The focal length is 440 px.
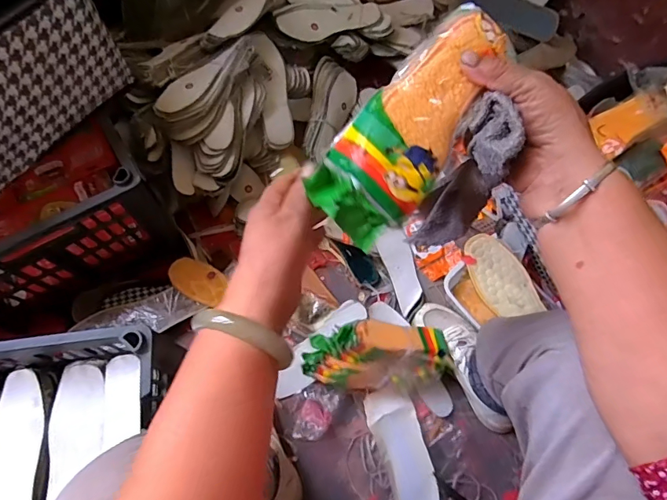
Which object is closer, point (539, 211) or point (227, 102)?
point (539, 211)

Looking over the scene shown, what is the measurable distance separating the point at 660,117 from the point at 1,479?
1012 millimetres

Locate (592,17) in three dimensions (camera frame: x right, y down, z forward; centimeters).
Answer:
(58.6, -52.5, 100.0)

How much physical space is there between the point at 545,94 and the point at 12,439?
705 millimetres

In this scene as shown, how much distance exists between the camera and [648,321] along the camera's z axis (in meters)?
0.279

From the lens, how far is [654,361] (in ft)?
0.910

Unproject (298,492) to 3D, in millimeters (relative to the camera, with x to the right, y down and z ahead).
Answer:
(-54, 377, 691)

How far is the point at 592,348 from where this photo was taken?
308 mm

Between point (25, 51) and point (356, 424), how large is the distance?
71.1 cm

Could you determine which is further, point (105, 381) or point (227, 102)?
point (227, 102)

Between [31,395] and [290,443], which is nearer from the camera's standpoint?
[31,395]

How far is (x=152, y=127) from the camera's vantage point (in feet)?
2.438

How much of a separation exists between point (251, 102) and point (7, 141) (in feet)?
1.321

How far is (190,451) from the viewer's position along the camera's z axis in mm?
258

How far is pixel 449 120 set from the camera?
1.066 feet

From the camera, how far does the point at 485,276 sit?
759 mm

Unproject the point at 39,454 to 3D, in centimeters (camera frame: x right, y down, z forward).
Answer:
(-37.0, 25.7, 55.4)

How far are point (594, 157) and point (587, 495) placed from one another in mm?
261

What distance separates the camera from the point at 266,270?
302 millimetres

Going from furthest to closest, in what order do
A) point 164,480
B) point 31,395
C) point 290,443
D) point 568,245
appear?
point 290,443, point 31,395, point 568,245, point 164,480

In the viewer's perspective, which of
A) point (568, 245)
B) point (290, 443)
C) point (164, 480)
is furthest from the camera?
point (290, 443)

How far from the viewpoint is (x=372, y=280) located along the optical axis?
33.43 inches

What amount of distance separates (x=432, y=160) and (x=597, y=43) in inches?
39.03
